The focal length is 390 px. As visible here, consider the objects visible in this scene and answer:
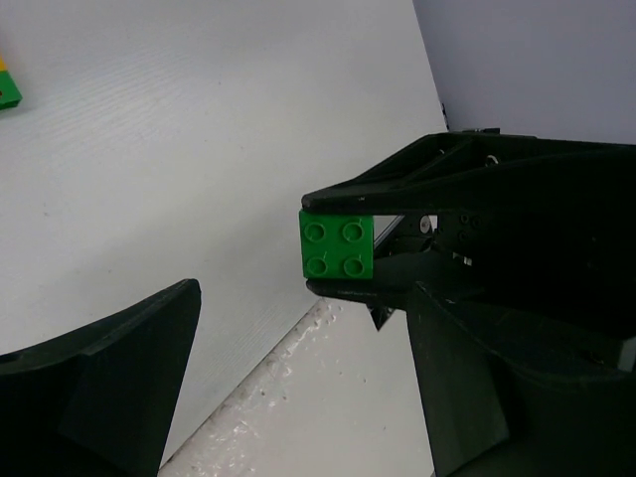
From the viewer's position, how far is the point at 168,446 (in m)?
0.392

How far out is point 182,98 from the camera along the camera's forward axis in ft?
1.223

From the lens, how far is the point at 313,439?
0.532m

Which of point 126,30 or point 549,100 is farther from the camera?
point 549,100

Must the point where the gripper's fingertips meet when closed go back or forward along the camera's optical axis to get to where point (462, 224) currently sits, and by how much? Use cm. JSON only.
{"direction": "forward", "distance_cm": 4.1}

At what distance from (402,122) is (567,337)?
0.524 metres

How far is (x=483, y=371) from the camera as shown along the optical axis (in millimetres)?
79

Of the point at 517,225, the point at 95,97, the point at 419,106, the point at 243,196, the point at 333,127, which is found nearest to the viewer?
the point at 517,225

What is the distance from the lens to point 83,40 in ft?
1.030

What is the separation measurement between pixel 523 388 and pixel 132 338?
0.086 meters

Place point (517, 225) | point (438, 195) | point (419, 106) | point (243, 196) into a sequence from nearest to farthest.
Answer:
1. point (438, 195)
2. point (517, 225)
3. point (243, 196)
4. point (419, 106)

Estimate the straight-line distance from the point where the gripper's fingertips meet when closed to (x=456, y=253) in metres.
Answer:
0.093

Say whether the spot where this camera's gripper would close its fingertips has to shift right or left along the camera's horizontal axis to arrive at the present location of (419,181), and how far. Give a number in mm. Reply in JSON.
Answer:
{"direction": "right", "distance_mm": 49}

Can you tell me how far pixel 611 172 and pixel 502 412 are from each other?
0.292 feet

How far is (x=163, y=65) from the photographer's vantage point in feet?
1.175

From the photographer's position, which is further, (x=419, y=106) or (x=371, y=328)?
(x=419, y=106)

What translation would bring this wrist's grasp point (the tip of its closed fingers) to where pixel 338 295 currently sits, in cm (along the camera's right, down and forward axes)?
(1.6, 0.5, 1.8)

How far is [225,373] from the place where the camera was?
1.410ft

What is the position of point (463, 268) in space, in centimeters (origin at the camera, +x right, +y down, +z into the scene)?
(7.1, 1.2, 18.4)

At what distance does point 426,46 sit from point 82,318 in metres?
0.665

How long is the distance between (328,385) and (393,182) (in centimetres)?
43.8

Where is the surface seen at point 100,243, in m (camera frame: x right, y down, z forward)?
(-0.185, 0.000, 0.335)

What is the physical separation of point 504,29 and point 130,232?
0.602m

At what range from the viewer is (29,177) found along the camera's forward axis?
29.7cm

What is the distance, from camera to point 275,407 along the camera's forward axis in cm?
48.2

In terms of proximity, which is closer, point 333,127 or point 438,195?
point 438,195

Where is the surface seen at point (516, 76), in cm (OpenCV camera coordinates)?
(32.3, -26.9, 61.4)
